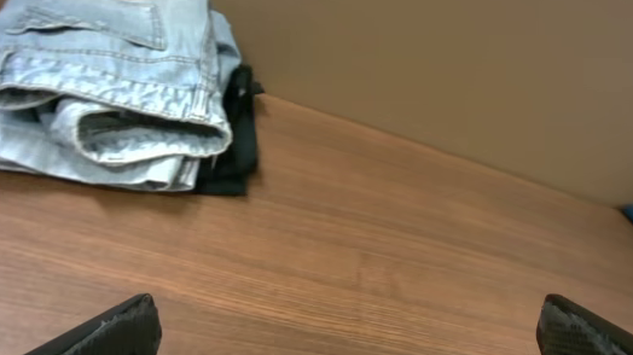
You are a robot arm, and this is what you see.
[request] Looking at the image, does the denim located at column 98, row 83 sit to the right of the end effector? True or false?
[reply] False
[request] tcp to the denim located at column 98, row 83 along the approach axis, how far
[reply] About 25.0 cm
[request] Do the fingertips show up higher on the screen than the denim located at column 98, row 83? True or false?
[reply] False
